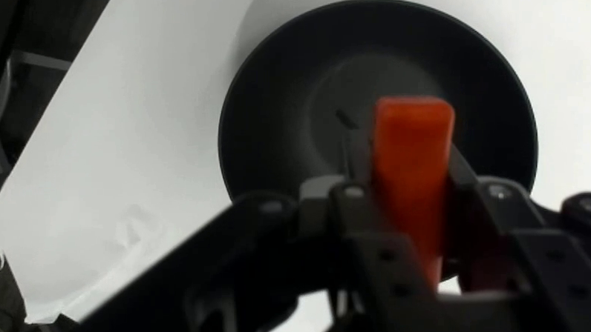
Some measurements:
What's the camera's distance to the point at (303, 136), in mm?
About 342 mm.
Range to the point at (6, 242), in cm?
About 41 cm.
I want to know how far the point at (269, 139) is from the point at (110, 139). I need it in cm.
About 13 cm.
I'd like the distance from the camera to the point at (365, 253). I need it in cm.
About 9 cm.
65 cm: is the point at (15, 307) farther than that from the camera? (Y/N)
Y.
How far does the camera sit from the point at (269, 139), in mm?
About 333 mm.
